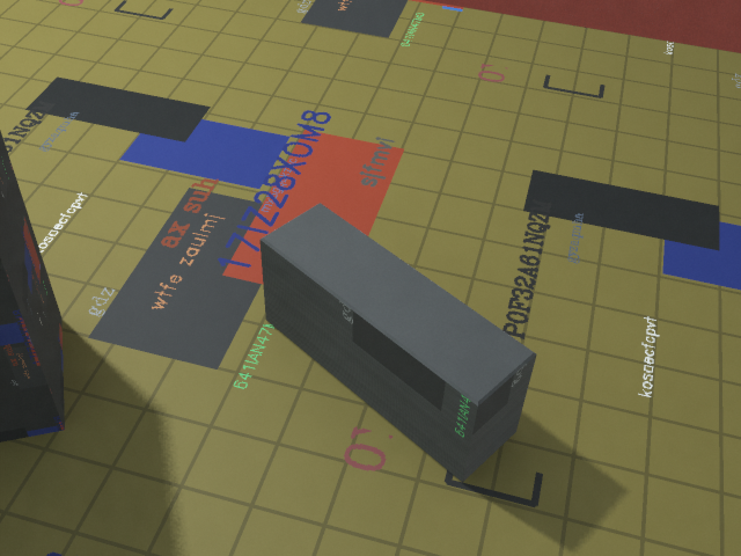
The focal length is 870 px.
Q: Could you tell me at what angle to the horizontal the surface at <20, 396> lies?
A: 90 deg
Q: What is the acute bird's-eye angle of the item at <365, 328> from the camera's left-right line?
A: 45 deg
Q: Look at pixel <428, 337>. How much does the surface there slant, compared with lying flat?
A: 0 deg
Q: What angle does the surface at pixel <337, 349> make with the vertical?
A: 0 deg
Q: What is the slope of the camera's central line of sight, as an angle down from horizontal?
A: 45 deg
